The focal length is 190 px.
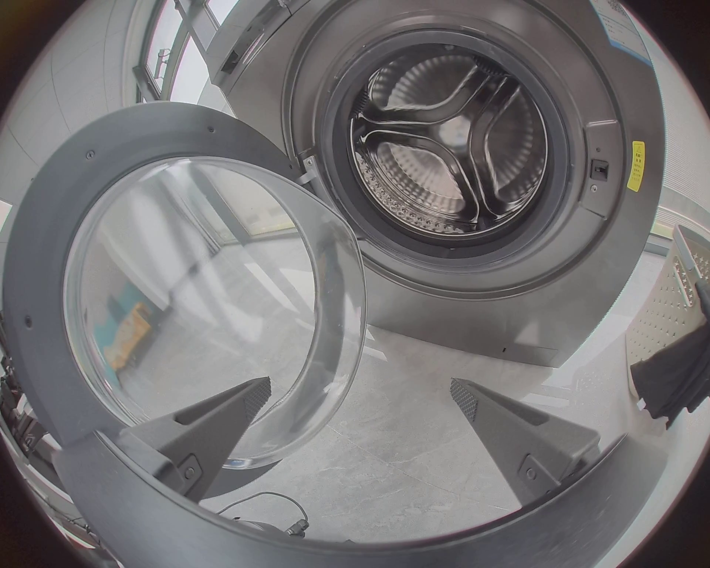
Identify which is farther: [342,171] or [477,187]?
[477,187]

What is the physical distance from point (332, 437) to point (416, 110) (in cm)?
85.2

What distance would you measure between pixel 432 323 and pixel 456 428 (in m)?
0.257

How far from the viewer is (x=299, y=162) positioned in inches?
11.09

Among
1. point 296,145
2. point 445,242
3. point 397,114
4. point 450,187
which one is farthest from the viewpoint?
point 450,187

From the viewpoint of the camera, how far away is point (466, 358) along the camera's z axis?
0.449m

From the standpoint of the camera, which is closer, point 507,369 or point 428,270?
point 428,270

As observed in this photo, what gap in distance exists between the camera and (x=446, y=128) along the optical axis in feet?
1.114

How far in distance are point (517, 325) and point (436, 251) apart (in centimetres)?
21.3

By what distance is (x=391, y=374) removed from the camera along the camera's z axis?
0.506m

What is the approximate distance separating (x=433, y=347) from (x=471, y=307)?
233 millimetres

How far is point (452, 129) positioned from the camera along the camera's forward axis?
33.4cm

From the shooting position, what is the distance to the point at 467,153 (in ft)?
1.160

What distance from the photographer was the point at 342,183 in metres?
0.280

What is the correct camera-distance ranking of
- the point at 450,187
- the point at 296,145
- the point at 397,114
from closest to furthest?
the point at 296,145
the point at 397,114
the point at 450,187

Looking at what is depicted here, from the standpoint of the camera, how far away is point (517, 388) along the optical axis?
33.8 cm

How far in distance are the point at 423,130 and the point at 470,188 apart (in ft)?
0.615

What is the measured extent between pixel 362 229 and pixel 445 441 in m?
0.491

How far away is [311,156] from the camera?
263 millimetres

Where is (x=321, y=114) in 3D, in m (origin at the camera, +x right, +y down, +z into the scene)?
(-0.046, -0.225, 0.201)

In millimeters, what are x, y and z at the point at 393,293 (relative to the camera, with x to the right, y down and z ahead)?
(84, 20, 418)

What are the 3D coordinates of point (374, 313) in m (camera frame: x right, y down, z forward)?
(0.055, 0.085, 0.543)

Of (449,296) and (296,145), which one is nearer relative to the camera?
(296,145)
